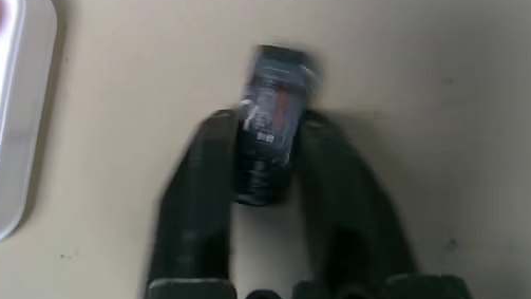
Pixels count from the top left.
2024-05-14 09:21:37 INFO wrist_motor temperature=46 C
Need to know how long the tiny black-grey block @ (272, 103) is before moving on.
Looks like 4.4 cm.

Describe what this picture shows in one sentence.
A black two-fingered gripper is around a small, dark, blurry object with printed markings, above a pale surface with part of a white container at the left edge.

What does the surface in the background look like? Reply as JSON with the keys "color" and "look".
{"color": "beige", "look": "plain and flat with a few small dark specks"}

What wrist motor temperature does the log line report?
The log line reports a wrist motor temperature of 46 C.

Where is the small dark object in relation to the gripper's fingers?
The small dark object is between the tips of the gripper's two fingers.

